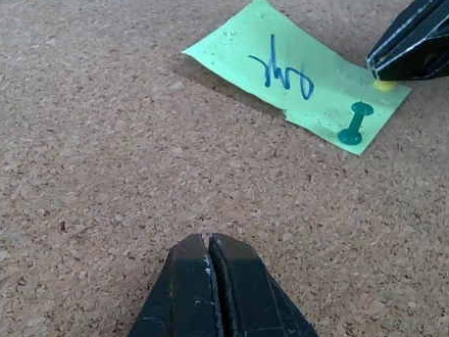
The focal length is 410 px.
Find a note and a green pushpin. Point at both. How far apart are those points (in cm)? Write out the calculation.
Note: at (261, 52), depth ≈ 17.0 cm
Green pushpin: at (349, 135), depth ≈ 14.1 cm
Gap across the image ≈ 4.7 cm
Depth gap = 17.0 - 14.1 = 2.9 cm
Distance = √(gap across the image² + depth gap²) = √(4.7² + 2.9²) = 5.5 cm
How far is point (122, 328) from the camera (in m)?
0.097
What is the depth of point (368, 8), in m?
0.205
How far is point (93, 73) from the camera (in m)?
0.161
